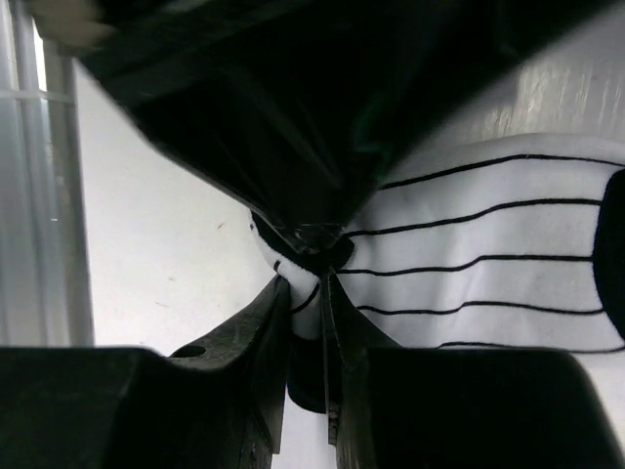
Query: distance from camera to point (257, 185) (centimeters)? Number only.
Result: 9.8
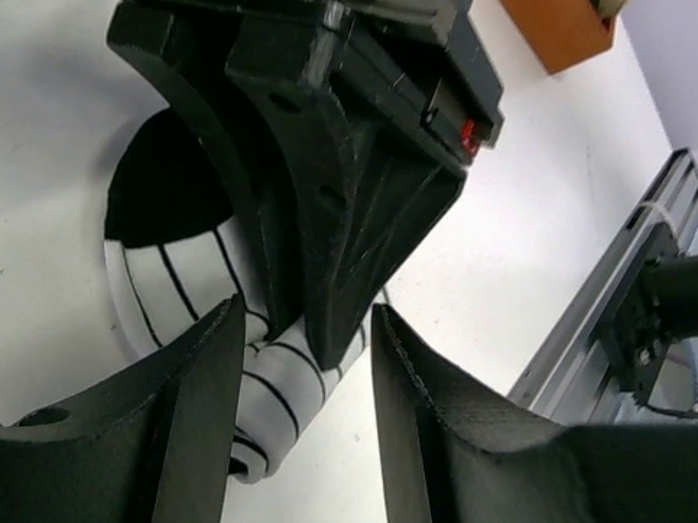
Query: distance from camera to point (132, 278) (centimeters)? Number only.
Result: 16.6
